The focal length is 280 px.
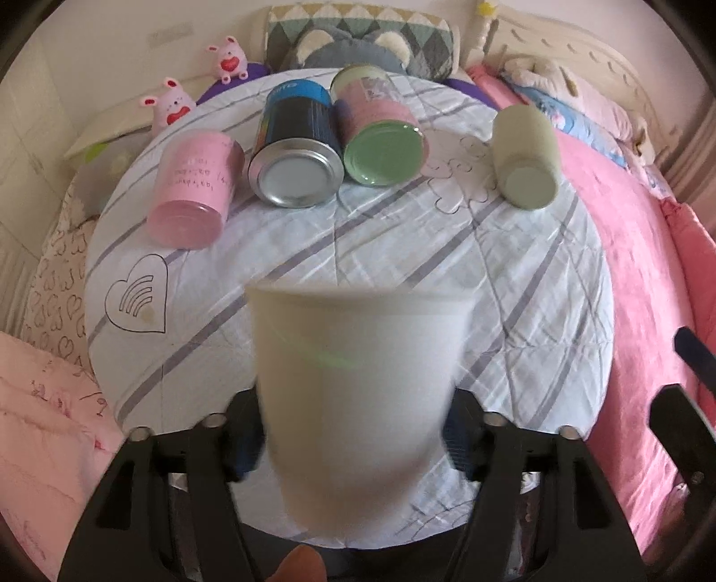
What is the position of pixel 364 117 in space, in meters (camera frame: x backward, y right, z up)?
(-0.167, 0.009, 0.126)

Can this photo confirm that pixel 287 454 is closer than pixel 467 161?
Yes

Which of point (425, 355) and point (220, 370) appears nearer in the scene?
point (425, 355)

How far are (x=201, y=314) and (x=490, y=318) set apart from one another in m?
0.184

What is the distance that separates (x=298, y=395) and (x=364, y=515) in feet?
0.204

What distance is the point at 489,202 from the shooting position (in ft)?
0.700

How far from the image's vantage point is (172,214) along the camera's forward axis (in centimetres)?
13.9

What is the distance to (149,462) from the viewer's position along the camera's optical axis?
49 mm

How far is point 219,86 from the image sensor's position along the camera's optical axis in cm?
56.9

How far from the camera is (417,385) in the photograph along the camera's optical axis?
0.245ft

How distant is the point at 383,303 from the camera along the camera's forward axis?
6.6cm

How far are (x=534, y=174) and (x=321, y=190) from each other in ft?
0.581

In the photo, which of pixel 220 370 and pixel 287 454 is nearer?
pixel 287 454

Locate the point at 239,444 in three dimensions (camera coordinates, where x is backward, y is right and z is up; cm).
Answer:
(-6.9, -3.3, -4.5)

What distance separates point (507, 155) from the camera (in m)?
0.188

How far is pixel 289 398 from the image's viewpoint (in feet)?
0.246

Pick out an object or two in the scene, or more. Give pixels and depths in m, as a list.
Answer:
- white paper cup [358,403]: 0.071 m
- blue-black can [295,148]: 0.148 m
- pale green jar [528,157]: 0.173 m
- pink cup [192,193]: 0.137 m
- pink-green can [380,134]: 0.167 m

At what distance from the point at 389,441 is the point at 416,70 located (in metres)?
1.021
